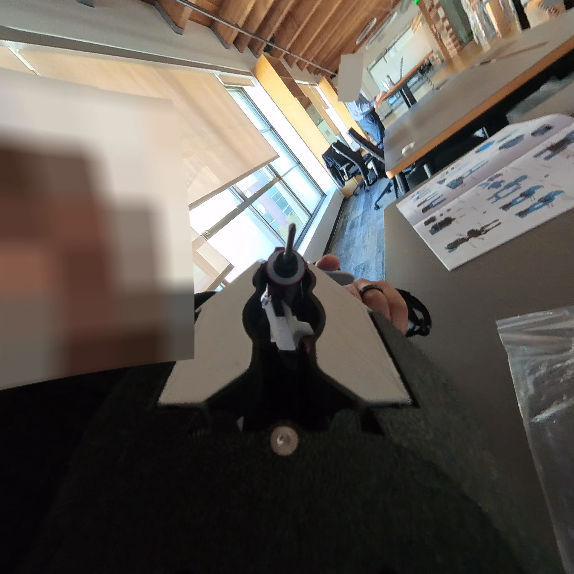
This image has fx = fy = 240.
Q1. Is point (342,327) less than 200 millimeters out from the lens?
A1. Yes

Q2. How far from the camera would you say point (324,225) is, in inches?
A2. 146.7 inches

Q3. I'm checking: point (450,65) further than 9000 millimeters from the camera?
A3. No

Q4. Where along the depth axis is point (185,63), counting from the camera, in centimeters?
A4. 275.9 centimeters

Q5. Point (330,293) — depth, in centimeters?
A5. 10.3 centimeters

